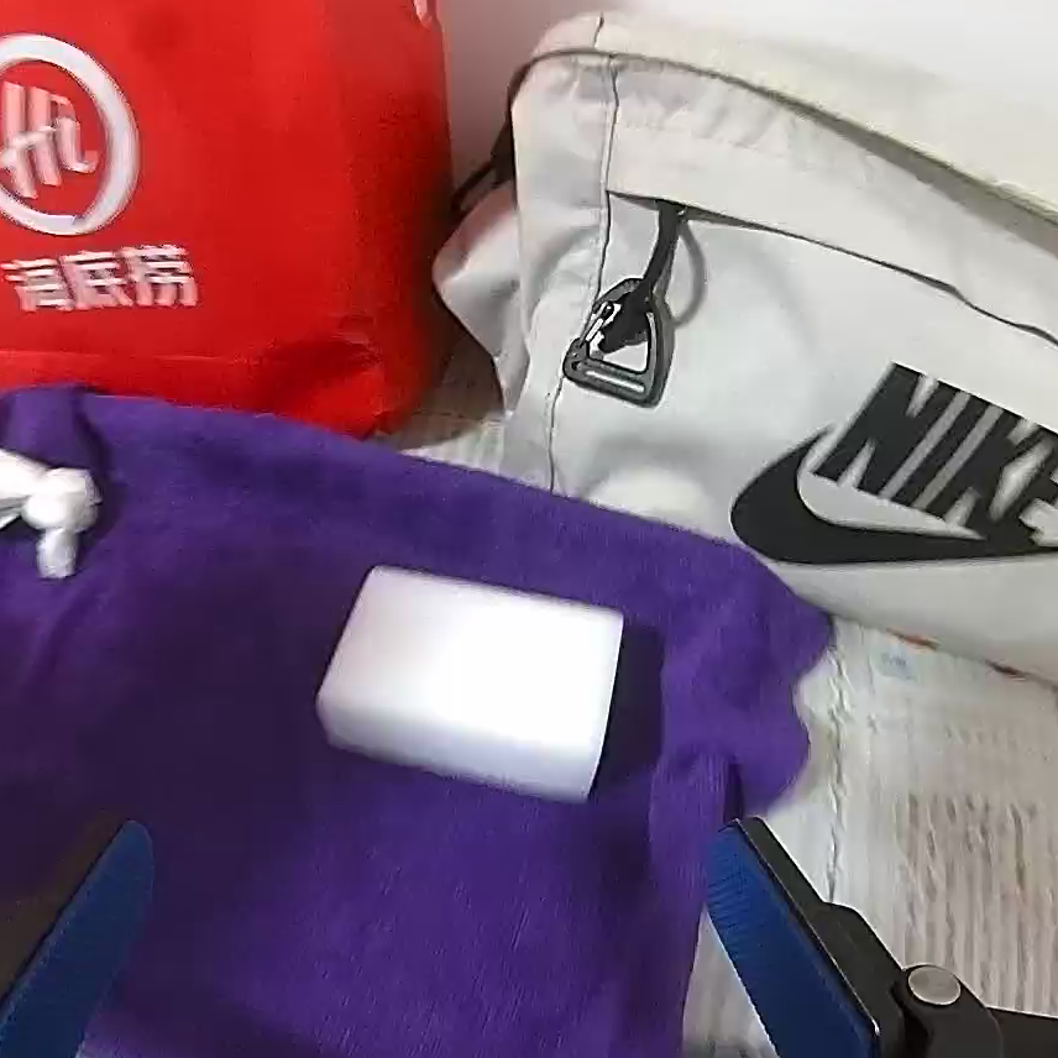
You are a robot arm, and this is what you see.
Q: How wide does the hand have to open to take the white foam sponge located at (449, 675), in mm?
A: about 57 millimetres
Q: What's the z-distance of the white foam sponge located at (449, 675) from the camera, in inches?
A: about 8.3 inches
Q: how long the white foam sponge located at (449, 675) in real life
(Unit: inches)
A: about 3.1 inches
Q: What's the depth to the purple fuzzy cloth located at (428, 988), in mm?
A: about 191 millimetres
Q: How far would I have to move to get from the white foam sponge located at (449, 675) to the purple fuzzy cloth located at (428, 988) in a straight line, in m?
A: about 0.088 metres
